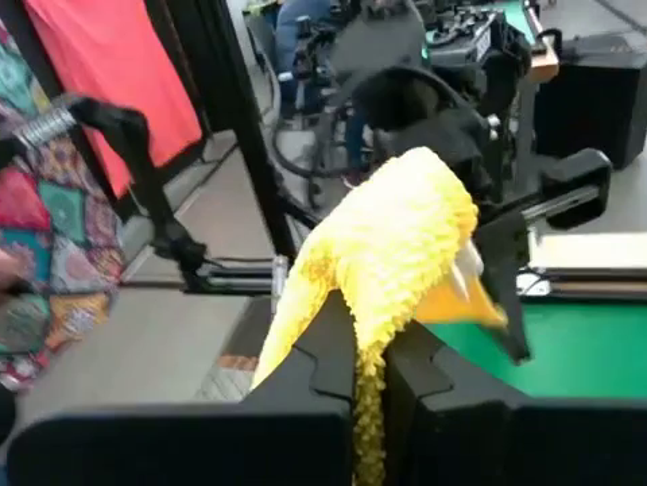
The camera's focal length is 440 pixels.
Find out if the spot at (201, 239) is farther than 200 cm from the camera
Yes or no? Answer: Yes
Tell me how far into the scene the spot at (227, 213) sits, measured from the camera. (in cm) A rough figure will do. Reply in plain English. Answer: The distance from the camera to the spot at (227, 213) is 313 cm.
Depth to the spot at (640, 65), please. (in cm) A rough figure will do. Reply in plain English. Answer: The camera is separated from the spot at (640, 65) by 230 cm.
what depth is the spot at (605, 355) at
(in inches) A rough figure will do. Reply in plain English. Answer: The distance from the camera to the spot at (605, 355) is 25 in.
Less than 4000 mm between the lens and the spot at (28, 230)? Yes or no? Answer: Yes
